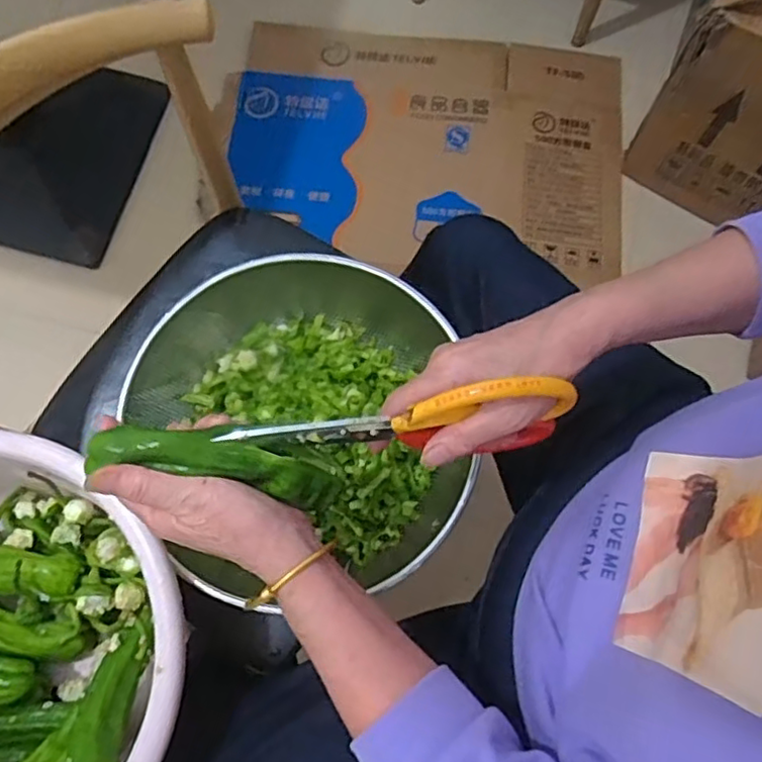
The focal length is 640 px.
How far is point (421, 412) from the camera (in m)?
0.364
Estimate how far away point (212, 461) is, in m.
0.370
